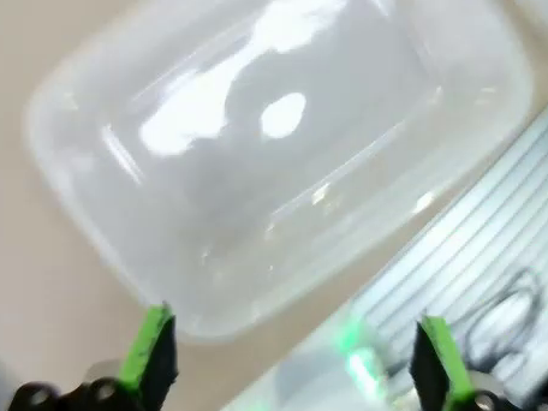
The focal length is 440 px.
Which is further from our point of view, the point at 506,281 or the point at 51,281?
the point at 506,281

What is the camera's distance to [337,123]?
1.243 feet

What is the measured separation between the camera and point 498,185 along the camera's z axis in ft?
1.88

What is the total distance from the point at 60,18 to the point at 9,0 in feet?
0.20

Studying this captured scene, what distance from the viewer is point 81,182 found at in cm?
35.2

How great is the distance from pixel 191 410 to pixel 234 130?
276 mm

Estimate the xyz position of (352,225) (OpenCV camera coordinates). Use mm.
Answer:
(71, 18, 389)

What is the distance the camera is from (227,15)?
1.155ft

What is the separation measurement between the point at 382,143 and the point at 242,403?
390mm

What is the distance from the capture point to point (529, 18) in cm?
39.8

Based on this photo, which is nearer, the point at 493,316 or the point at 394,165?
the point at 394,165

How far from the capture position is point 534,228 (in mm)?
592

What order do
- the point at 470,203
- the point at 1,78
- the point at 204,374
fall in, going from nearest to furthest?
the point at 1,78 → the point at 204,374 → the point at 470,203

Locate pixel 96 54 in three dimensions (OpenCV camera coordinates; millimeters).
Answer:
(-152, -130, 339)

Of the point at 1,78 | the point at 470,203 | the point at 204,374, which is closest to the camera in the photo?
the point at 1,78

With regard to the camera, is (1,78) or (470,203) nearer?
(1,78)

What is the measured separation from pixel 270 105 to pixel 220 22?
0.09 m

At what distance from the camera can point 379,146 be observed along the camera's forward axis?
38.8 cm

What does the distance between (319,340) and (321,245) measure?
0.729 ft

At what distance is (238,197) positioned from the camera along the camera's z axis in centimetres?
37.5

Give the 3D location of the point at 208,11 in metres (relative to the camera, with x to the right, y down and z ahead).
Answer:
(-0.056, -0.168, 0.349)

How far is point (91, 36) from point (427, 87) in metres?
0.31

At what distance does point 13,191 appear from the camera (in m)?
0.34
